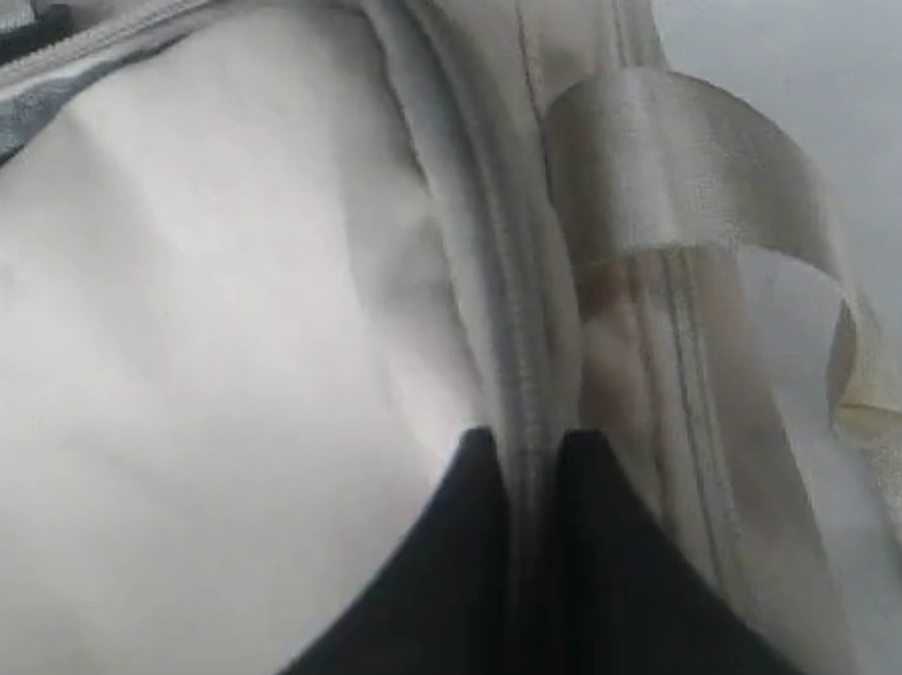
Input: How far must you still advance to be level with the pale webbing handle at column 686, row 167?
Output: approx. 39 mm
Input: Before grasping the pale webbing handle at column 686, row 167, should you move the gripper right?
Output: yes
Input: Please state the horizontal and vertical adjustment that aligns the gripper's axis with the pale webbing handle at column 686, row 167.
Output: right by 23 mm, up by 31 mm
